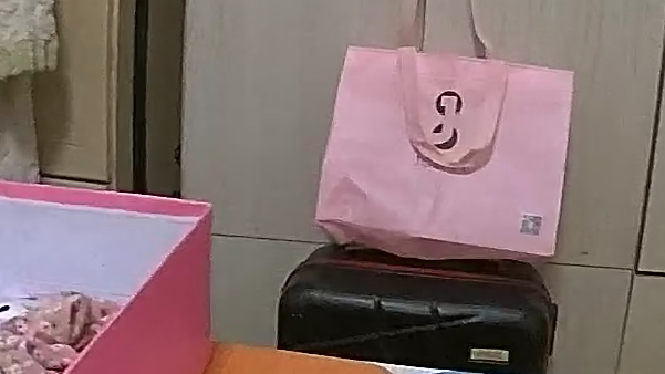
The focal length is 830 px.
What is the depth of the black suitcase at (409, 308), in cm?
106.7
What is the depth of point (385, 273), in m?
1.094
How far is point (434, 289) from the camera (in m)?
1.070
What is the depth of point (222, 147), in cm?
121.0
